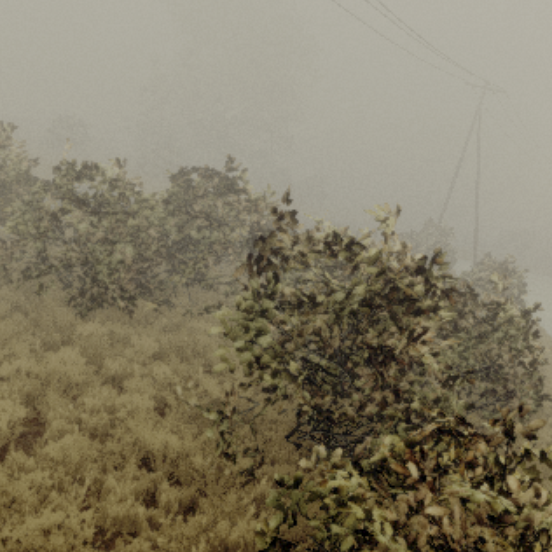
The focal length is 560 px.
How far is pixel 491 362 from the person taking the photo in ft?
31.3

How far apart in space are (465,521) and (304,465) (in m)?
1.60

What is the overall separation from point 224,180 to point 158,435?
24.5 ft

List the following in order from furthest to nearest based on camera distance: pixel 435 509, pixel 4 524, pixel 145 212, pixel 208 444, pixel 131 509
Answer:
pixel 145 212, pixel 208 444, pixel 131 509, pixel 4 524, pixel 435 509

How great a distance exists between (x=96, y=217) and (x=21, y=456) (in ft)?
18.4

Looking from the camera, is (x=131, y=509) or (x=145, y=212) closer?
(x=131, y=509)

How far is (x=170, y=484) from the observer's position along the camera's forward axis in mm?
7405

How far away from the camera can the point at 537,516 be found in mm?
3293

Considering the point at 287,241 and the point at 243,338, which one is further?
the point at 287,241

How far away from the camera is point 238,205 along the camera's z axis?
1266 centimetres

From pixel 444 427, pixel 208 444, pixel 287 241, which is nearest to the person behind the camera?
pixel 444 427

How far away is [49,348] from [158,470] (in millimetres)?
4146

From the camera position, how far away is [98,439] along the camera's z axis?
7.69 meters

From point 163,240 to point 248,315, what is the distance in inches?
244

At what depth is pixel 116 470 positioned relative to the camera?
7.53 m

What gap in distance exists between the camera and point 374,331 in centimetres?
711

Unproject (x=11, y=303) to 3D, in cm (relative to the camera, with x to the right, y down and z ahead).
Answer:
(-492, 54, 1208)

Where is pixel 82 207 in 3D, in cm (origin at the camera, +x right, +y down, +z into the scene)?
(-354, -131, 1176)

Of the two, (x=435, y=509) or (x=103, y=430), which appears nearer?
(x=435, y=509)

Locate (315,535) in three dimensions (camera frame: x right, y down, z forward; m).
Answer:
(0.34, 2.03, 4.35)
